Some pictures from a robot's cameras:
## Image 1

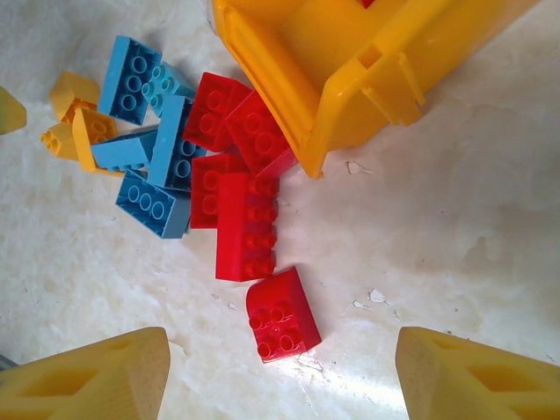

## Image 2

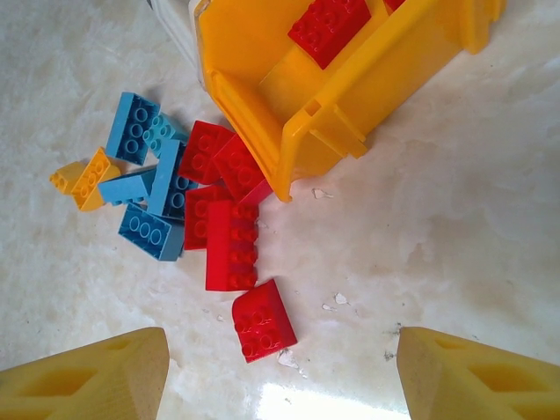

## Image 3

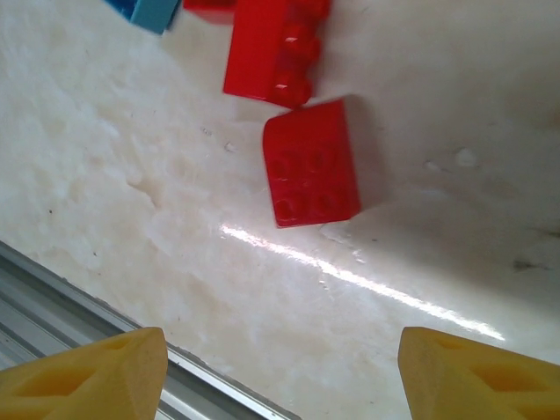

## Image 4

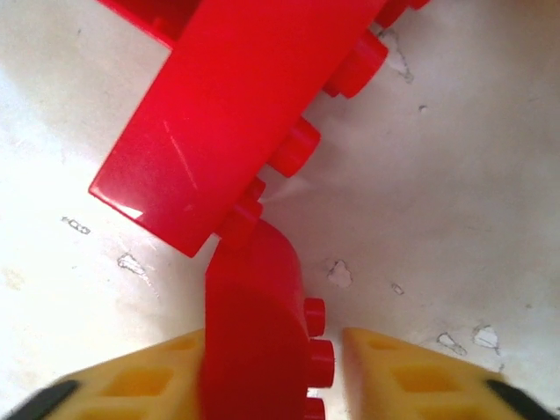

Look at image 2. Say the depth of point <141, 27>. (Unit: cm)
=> 38.7 centimeters
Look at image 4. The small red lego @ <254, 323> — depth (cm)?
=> 6.5 centimeters
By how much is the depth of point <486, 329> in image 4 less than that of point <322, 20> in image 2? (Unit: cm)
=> 13.8 centimeters
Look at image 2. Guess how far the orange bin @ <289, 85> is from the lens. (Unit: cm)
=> 26.6 centimeters
